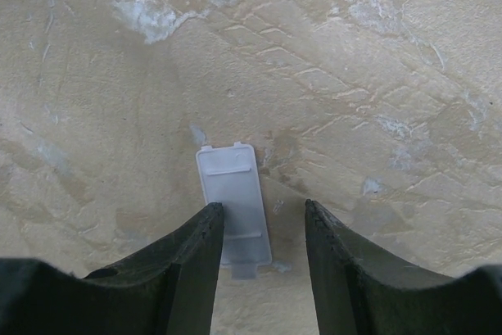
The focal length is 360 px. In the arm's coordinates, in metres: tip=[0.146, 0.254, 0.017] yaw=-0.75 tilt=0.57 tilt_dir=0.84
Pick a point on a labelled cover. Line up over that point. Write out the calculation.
Labelled cover: pixel (227, 165)
Where the gripper would land: (261, 205)
Error right in the picture ≈ -0.013 m
Error up in the picture ≈ 0.019 m
Picture right, in the arm's axes = (cos(yaw), sin(yaw)) = (cos(-0.75), sin(-0.75)) = (0.732, -0.682)
Picture up, in the arm's axes = (-sin(yaw), cos(yaw)) = (0.682, 0.732)
Move = error right × picture right + error up × picture up = -0.013 × (0.732, -0.682) + 0.019 × (0.682, 0.732) = (0.003, 0.023) m
New position = tip + move = (0.146, 0.254) + (0.003, 0.023) = (0.149, 0.277) m
Distance to move = √(0.003² + 0.023²) = 0.023 m
Lined up to begin with (within 0.02 m)? 0.023 ≥ 0.02, so no
